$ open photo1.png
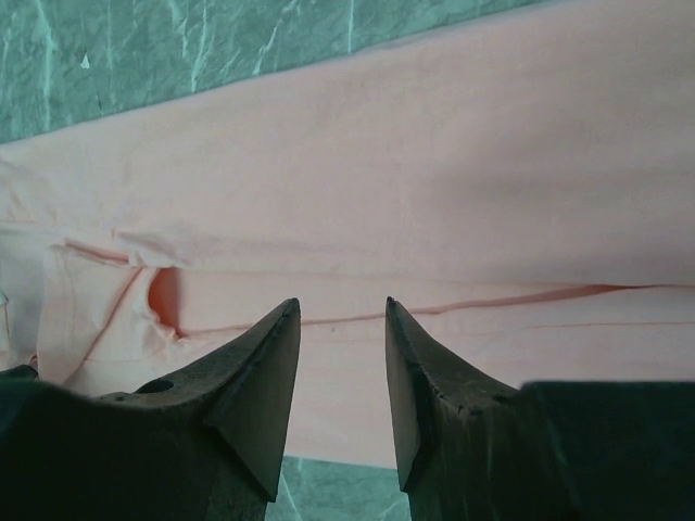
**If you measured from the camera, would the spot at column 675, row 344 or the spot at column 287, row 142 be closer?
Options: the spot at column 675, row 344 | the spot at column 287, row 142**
the spot at column 675, row 344

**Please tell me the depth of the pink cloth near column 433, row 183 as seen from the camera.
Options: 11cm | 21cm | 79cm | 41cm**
21cm

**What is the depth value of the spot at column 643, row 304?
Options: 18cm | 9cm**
18cm

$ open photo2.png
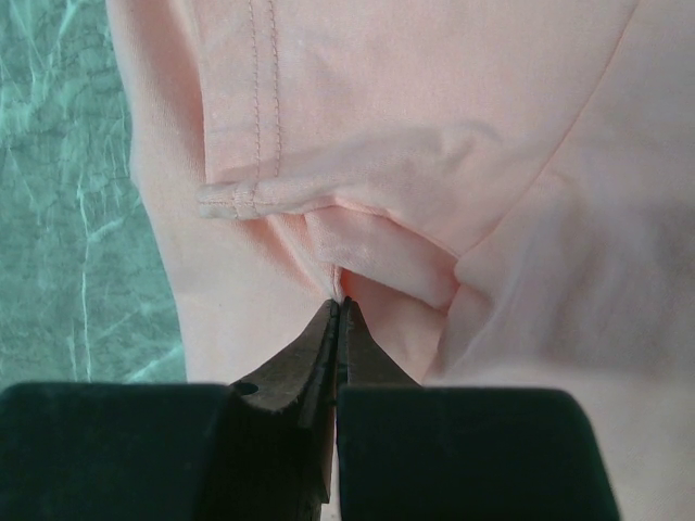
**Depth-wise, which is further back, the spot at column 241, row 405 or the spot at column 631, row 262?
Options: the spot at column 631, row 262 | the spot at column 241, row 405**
the spot at column 631, row 262

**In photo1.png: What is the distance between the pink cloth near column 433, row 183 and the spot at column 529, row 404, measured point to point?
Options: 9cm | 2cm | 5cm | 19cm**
19cm

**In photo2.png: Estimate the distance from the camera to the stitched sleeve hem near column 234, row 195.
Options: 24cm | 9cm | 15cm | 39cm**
15cm

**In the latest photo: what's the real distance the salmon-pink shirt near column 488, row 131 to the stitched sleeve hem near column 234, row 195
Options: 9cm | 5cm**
9cm

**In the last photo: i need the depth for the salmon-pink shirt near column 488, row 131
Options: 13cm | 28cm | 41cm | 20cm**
13cm

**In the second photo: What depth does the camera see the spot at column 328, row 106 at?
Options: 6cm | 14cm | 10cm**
14cm

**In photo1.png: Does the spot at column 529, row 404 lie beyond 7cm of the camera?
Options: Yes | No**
No

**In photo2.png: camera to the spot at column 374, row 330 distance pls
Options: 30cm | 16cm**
16cm

